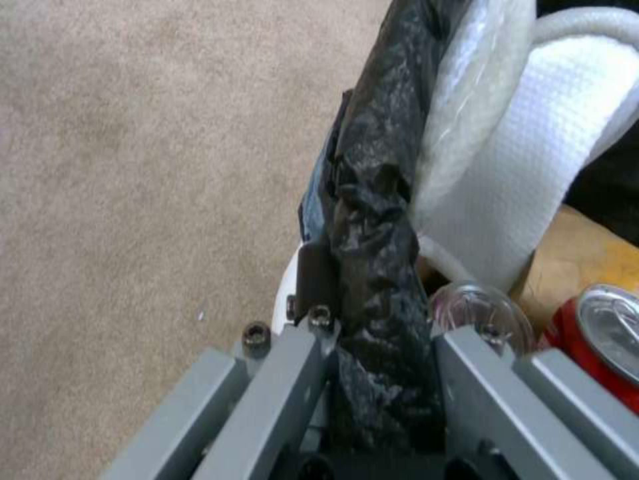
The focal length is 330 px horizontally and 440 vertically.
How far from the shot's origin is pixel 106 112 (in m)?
0.499

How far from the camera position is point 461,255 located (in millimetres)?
189

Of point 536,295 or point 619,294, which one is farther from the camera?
point 536,295

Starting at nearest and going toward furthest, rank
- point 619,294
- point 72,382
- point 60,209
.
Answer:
point 619,294 → point 72,382 → point 60,209

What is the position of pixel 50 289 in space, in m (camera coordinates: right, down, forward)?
(-0.320, 0.047, 0.387)

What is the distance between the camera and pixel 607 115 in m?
0.136

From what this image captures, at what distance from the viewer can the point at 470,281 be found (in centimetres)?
17.1

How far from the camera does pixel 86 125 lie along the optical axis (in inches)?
19.04

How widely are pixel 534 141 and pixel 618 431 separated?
11.8 cm

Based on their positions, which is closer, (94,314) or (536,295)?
(536,295)

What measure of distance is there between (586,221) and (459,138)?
135mm

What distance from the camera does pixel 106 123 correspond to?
493 mm

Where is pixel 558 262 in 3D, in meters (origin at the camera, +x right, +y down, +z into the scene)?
(0.126, 0.010, 0.169)

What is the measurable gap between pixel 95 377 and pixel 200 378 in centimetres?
37.5

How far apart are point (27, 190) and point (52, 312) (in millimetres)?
141

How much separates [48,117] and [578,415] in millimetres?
626

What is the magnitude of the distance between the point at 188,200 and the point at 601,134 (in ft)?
1.496

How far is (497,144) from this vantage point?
0.160 metres

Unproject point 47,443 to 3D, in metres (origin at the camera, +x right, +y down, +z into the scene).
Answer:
(-0.278, 0.159, 0.332)

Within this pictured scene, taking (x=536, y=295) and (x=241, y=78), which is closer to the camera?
(x=536, y=295)

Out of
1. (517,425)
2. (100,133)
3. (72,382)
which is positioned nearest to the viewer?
(517,425)

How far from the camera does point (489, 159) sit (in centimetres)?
16.4

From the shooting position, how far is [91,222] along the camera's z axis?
429mm
